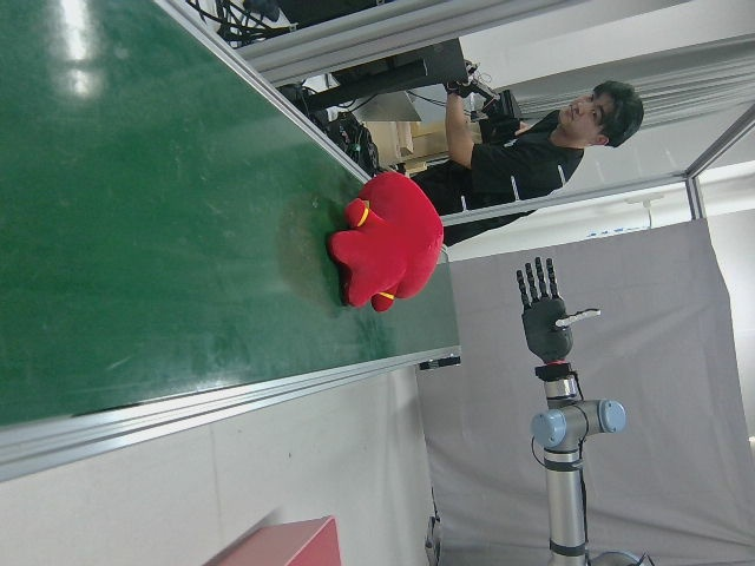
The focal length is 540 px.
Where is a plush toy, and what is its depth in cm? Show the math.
Position in the image: (389, 252)
Edge pixels: (355, 305), (417, 186)
Apparent span = sqrt((417 - 355)**2 + (305 - 186)**2) = 134 px
Real span ~ 16.9 cm
Depth = focal length * real span / apparent span = 540 * 16.9 / 134 = 68.1 cm
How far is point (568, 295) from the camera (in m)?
1.709
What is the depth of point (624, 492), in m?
1.622
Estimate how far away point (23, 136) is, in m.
0.234
